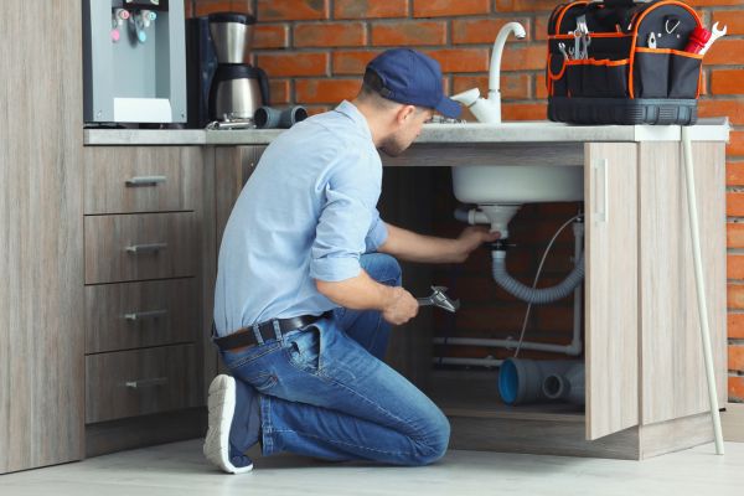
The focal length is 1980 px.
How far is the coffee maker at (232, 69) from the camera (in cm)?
509.7
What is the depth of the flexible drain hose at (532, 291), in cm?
483.5
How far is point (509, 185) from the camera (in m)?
4.418
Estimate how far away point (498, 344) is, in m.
5.168
